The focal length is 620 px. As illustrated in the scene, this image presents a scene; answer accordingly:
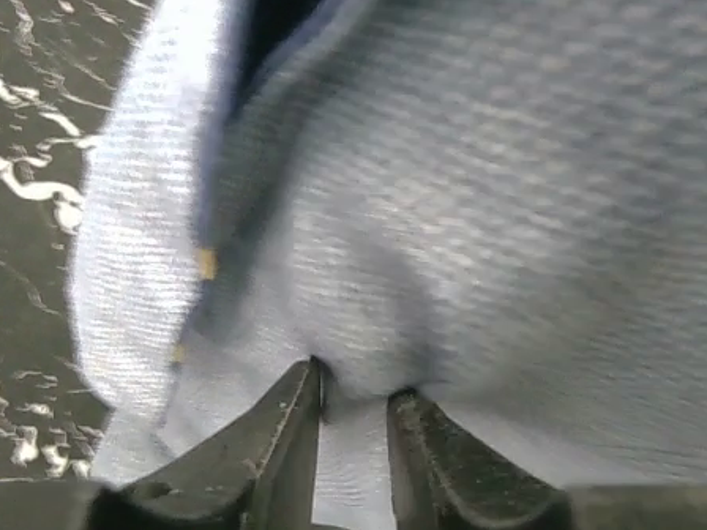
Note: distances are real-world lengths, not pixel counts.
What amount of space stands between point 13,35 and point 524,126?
441mm

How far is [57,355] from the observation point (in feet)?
1.27

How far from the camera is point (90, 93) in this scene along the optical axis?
0.43 m

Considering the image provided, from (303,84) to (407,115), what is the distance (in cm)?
2.1

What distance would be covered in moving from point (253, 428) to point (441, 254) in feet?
0.16

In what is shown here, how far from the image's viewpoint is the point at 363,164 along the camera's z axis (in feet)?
0.40

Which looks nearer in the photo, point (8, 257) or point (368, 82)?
point (368, 82)

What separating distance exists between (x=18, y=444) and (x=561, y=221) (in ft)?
1.23

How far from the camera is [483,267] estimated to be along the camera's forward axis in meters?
0.12

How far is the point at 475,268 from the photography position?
0.12 m

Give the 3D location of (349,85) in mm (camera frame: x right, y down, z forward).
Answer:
(-1, -33, 117)

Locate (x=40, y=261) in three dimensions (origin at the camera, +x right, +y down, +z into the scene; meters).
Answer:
(-0.202, -0.002, 0.399)

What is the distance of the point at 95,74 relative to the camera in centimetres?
43.4

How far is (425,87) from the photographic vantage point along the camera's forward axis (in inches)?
4.38

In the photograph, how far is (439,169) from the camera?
0.12 metres

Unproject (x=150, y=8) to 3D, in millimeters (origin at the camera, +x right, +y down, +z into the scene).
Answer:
(-145, -183, 451)

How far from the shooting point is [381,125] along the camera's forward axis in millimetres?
118

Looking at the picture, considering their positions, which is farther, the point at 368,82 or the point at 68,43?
the point at 68,43

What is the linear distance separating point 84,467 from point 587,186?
1.195 ft

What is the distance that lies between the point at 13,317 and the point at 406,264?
34.9cm
